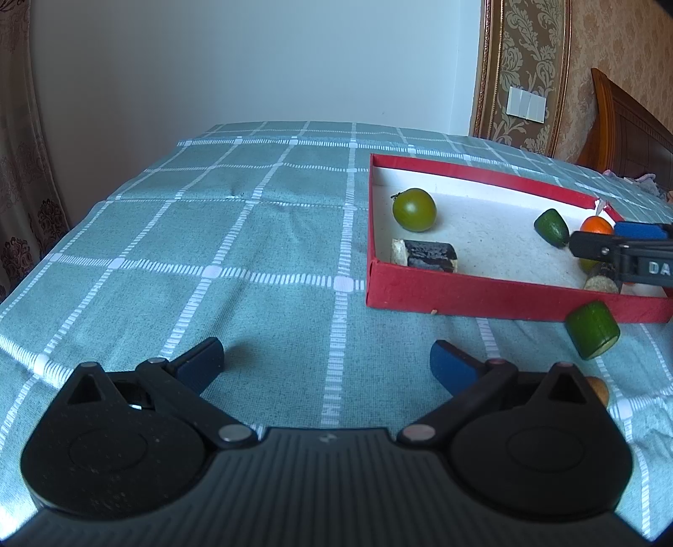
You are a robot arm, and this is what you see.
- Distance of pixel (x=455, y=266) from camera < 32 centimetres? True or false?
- True
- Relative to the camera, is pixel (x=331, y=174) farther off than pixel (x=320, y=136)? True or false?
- False
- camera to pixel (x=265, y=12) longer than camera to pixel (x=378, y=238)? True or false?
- True
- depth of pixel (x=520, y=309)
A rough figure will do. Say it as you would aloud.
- Seventeen centimetres
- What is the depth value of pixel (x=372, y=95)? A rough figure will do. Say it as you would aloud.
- Seventy-five centimetres
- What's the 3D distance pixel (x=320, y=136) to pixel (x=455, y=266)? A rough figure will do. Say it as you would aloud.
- Thirty-seven centimetres
